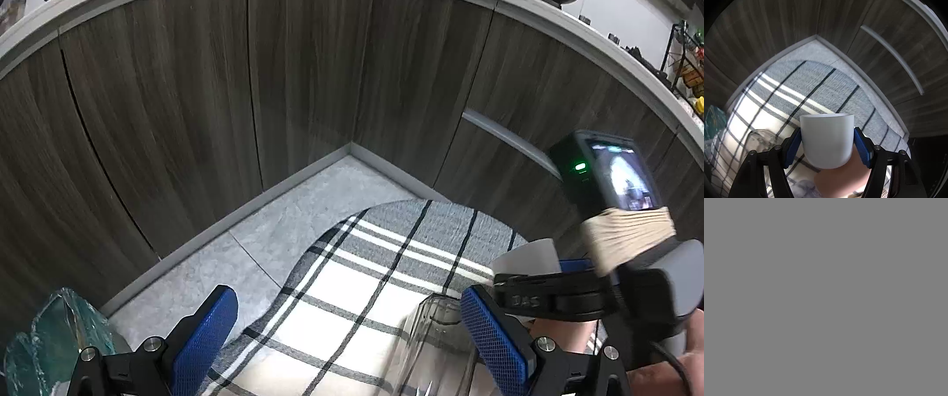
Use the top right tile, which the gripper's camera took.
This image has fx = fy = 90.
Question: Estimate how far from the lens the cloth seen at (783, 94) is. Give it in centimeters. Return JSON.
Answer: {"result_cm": 16.5}

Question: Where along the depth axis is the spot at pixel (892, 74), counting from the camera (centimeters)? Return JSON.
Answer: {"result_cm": 48.5}

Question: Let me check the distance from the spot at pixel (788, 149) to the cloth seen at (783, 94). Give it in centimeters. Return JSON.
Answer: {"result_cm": 12.1}

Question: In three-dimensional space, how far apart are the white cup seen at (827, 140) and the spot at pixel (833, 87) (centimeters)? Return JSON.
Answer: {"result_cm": 12.2}

